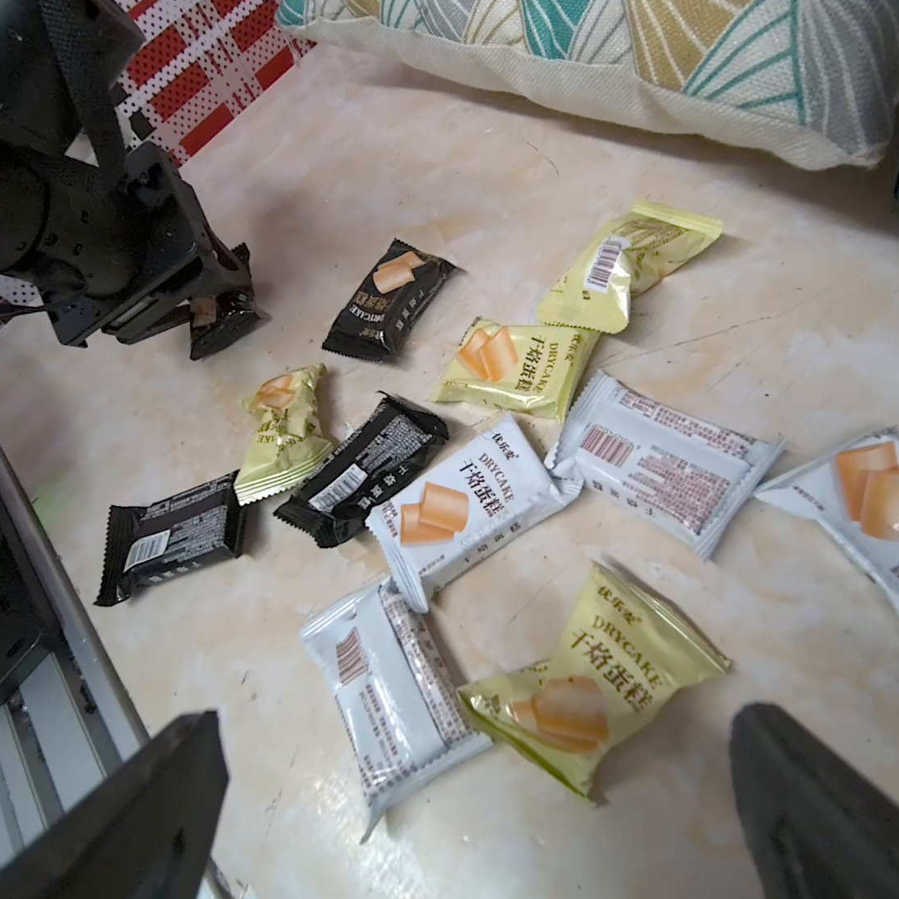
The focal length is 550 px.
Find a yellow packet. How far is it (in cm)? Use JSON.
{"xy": [588, 696], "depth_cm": 17.1}
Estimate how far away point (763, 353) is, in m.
0.25
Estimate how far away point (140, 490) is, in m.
0.33
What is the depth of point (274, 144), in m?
0.52
